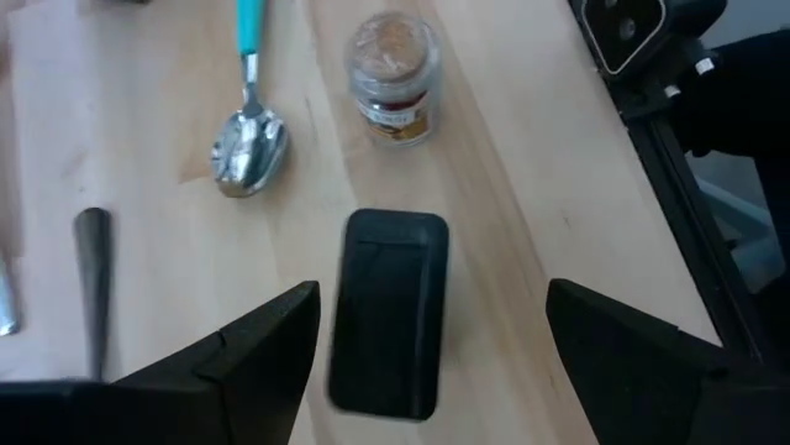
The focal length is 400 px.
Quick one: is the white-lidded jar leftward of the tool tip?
Yes
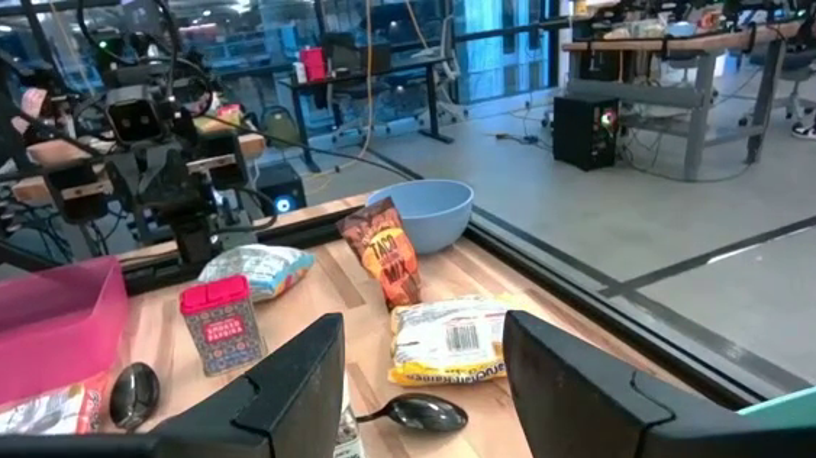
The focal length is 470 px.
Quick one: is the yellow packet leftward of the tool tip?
No
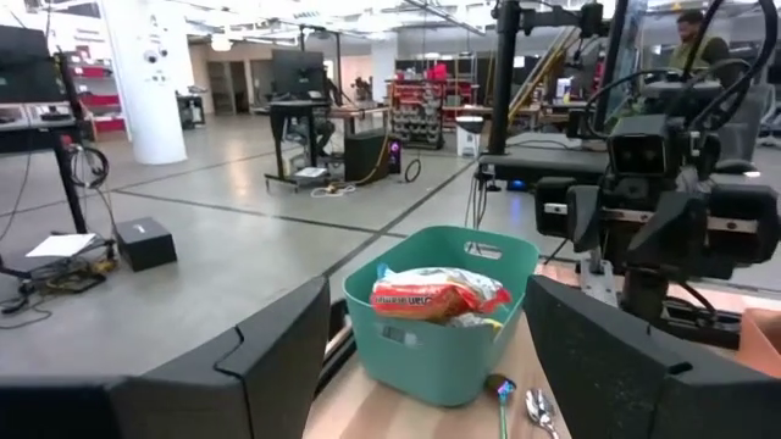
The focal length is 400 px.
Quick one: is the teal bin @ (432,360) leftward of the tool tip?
No
